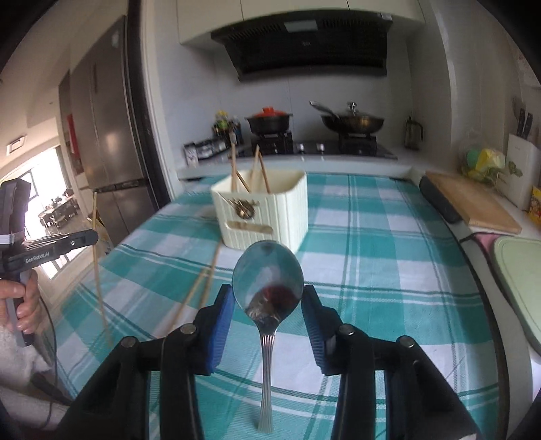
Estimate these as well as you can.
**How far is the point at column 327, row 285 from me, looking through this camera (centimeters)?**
31.1 cm

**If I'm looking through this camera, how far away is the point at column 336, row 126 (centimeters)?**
81.8 cm

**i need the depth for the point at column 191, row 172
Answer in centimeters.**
91.4 cm

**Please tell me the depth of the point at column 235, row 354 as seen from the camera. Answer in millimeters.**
229 mm

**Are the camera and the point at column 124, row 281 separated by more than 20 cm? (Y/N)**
Y

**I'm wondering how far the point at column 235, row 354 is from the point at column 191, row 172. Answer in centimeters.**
87.5 cm

